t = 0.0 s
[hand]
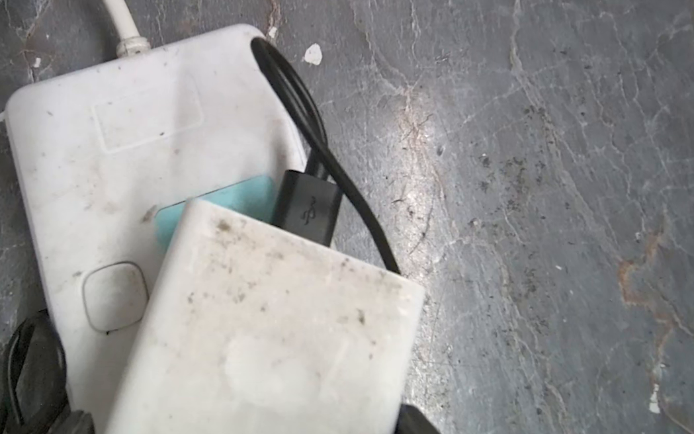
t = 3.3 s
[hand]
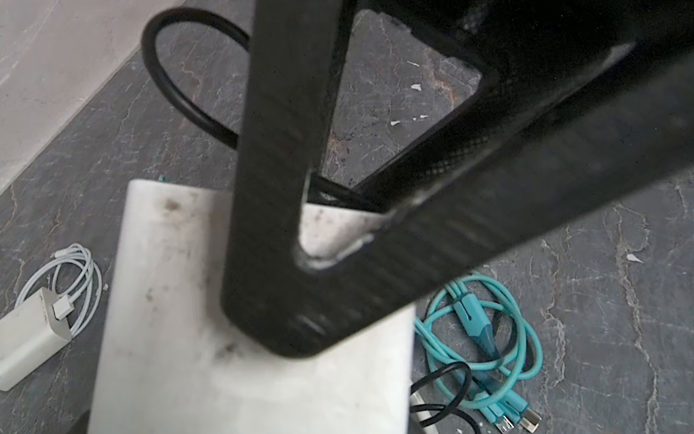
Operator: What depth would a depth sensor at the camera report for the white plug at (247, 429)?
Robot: 0.072 meters.
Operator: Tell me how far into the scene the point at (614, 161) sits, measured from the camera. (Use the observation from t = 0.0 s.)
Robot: 0.189 meters.
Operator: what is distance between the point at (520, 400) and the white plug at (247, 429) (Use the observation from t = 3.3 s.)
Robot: 0.224 meters.
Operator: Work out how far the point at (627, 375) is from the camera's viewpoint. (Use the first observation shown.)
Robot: 0.179 meters.
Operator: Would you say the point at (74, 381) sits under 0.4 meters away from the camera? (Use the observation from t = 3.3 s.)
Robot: Yes.
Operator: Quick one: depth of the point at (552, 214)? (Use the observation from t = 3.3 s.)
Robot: 0.058 meters.
